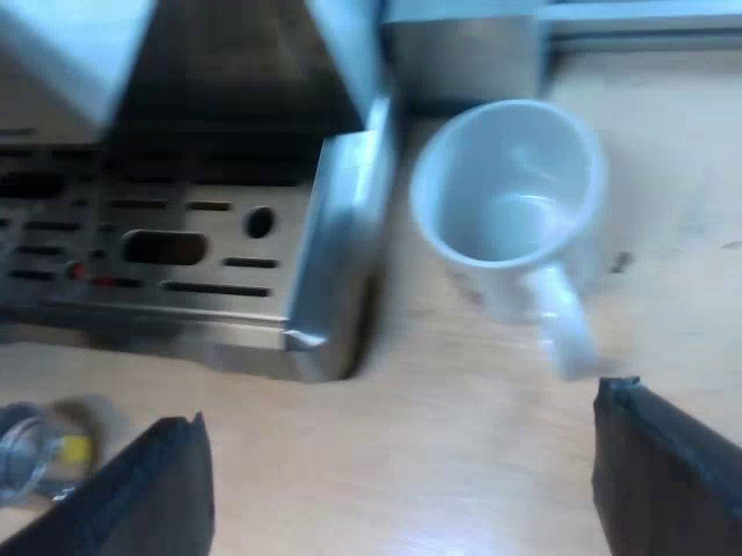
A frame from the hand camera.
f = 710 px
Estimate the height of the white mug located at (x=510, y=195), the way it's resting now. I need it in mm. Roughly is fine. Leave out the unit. 94
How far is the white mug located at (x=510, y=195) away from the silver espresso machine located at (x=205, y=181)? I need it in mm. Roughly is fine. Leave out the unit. 172
